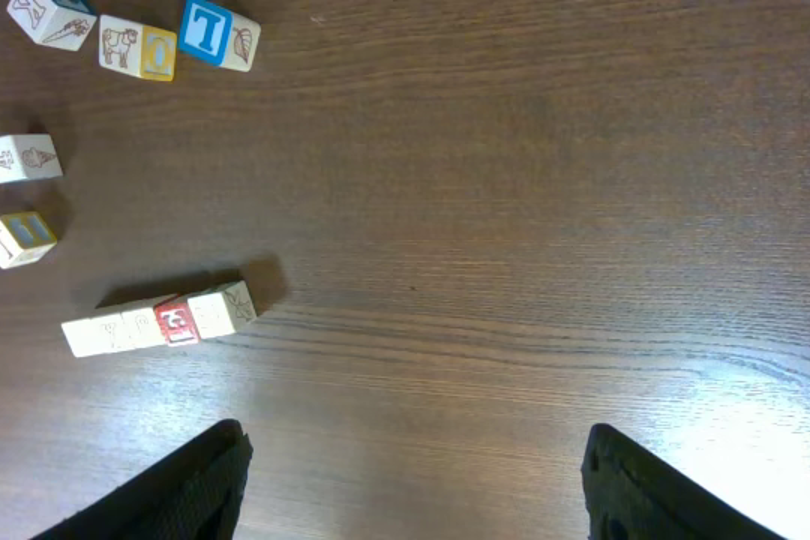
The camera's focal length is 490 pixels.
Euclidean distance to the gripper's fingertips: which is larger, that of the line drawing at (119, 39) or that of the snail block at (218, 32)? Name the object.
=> line drawing
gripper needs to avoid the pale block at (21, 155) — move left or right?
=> right
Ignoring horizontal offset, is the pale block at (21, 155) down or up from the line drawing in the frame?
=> down
